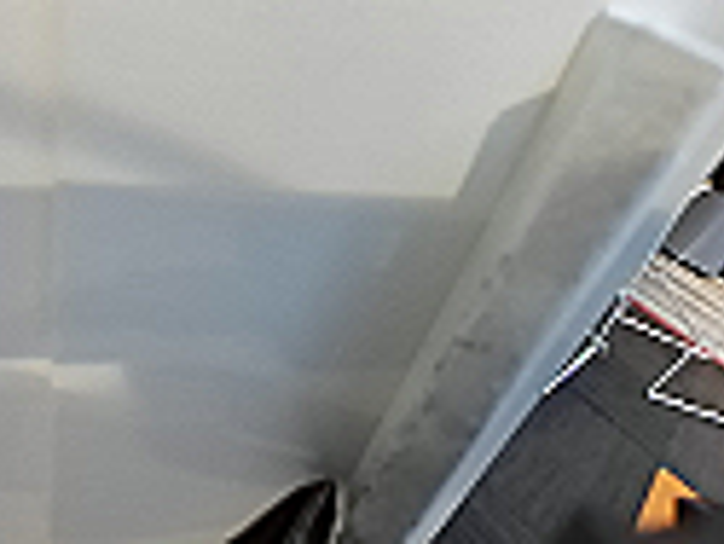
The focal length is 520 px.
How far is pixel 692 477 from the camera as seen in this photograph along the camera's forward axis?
5.071ft

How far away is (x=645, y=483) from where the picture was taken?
148.4cm

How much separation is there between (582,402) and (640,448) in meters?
0.225

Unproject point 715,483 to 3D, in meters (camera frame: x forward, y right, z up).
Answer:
(1.553, 1.131, -0.678)

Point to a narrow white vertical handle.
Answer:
(547, 263)

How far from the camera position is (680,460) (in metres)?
1.599

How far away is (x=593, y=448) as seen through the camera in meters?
1.550

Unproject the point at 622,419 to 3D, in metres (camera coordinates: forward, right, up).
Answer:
(1.692, 0.889, -0.505)

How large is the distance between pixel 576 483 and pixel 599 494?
7.0 cm

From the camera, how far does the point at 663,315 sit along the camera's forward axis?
92.37 inches

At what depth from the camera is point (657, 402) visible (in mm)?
1828

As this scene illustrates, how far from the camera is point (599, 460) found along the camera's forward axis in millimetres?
1513

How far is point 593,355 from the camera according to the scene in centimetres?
195.5
